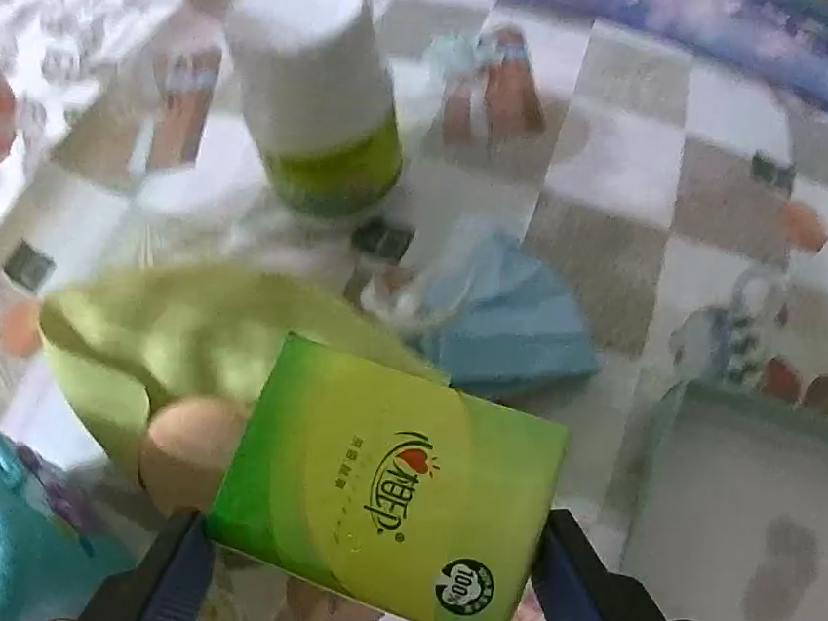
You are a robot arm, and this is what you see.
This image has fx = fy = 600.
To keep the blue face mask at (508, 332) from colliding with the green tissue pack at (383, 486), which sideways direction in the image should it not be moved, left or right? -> Left.
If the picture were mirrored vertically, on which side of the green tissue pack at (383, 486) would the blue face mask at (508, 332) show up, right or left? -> Right.
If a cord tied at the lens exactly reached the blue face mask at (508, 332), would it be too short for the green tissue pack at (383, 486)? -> No.
